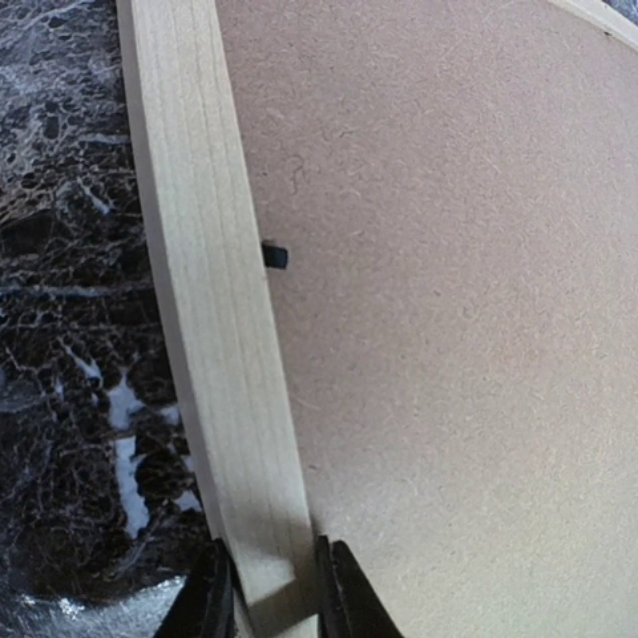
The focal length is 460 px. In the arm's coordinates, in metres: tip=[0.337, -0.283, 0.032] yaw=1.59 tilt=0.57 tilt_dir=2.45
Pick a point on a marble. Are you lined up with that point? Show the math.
Marble: at (24, 488)
Where the gripper would land: (275, 562)
Error right in the image ≈ -0.055 m
Error up in the image ≈ 0.017 m
Image right, in the arm's axes = (cos(yaw), sin(yaw)) = (cos(1.59), sin(1.59)) = (-0.019, 1.000)
Image up, in the arm's axes = (-sin(yaw), cos(yaw)) = (-1.000, -0.019)
Move = error right × image right + error up × image up = -0.055 × (-0.019, 1.000) + 0.017 × (-1.000, -0.019) = (-0.016, -0.055) m
Goal = tip + move = (0.337, -0.283) + (-0.016, -0.055) = (0.321, -0.338) m
Length of the move = √((-0.016)² + (-0.055)²) = 0.057 m
Lined up (within 0.02 m)? 0.057 ≥ 0.02, so no
